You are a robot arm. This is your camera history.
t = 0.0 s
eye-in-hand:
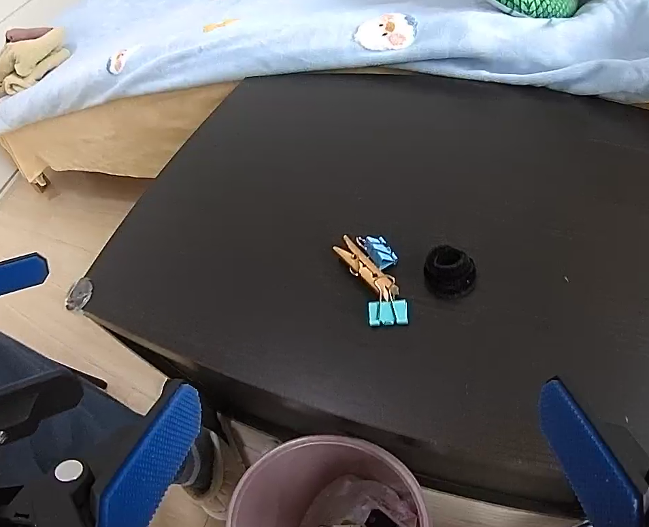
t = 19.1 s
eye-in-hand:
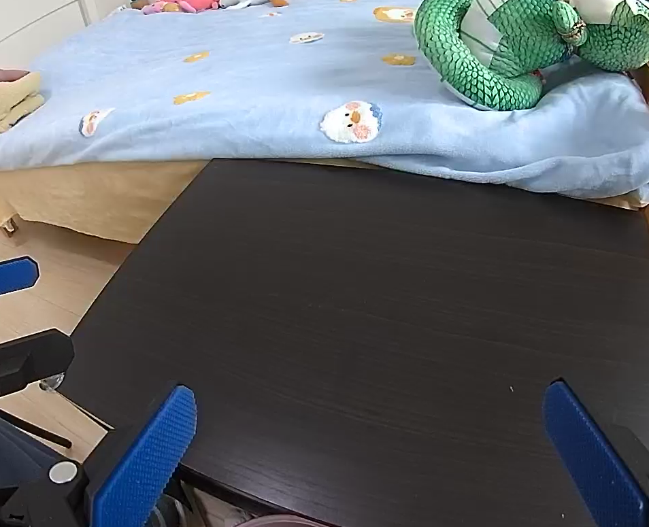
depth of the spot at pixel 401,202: 0.461 metres.
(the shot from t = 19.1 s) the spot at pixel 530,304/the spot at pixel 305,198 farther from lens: The spot at pixel 305,198.
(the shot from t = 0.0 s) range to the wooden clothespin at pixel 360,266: 0.294 metres.
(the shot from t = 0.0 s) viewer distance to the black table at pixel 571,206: 0.294 metres.
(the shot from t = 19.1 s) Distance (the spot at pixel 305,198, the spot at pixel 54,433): 0.779 metres.
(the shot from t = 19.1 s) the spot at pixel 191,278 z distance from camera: 0.429 metres.
